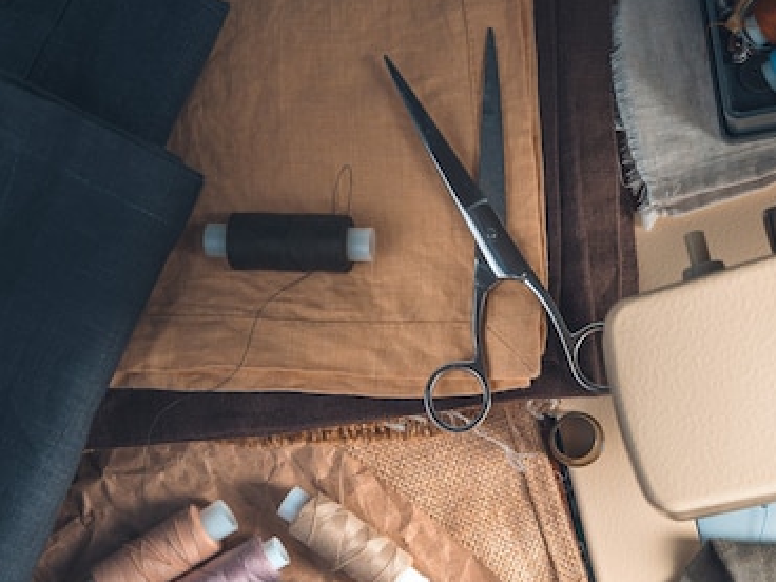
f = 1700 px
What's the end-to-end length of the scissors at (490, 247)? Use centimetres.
~13.4 cm

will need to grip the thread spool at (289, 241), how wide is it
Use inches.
~0.8 in

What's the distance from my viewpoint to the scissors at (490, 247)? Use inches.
~23.3 in

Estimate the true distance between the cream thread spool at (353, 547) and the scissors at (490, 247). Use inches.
~5.2 in

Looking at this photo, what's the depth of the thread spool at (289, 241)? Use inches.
~23.3 in

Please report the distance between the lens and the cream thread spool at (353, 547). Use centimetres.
~64.5 cm

